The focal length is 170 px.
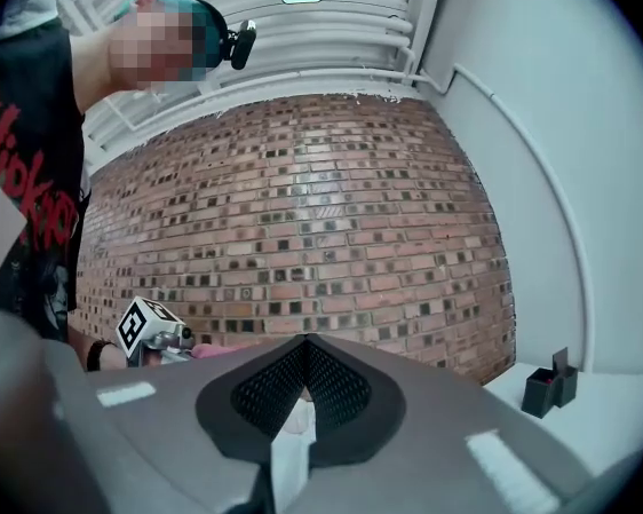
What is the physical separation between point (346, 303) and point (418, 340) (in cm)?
31.9

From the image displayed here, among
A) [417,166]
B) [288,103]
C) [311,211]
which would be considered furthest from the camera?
[288,103]

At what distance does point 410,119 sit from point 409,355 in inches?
51.04

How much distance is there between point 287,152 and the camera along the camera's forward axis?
770 mm

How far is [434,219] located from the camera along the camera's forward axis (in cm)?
69.8

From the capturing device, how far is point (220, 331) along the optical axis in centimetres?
57.8

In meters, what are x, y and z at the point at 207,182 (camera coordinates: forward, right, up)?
(0.730, -0.576, 0.378)

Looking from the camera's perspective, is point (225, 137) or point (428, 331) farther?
point (225, 137)

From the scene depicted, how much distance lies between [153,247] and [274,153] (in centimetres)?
78.0

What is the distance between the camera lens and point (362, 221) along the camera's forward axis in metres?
0.688

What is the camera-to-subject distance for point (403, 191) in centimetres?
72.7

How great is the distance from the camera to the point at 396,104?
899 mm

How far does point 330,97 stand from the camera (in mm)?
898

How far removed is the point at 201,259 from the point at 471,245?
1.217 metres

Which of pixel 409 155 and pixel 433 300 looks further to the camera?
pixel 409 155

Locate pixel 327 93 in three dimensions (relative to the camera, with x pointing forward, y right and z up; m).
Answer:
(0.915, 0.060, 1.126)

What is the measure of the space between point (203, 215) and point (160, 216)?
0.298 m

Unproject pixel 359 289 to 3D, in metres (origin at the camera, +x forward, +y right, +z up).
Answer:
(0.626, 0.141, -0.118)

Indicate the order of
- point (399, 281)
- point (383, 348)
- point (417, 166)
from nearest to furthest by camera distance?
point (383, 348), point (399, 281), point (417, 166)

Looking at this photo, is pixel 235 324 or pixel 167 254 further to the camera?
pixel 167 254

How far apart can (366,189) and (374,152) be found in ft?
0.802

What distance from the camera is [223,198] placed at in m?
0.707

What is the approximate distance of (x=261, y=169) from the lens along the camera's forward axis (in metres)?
0.745
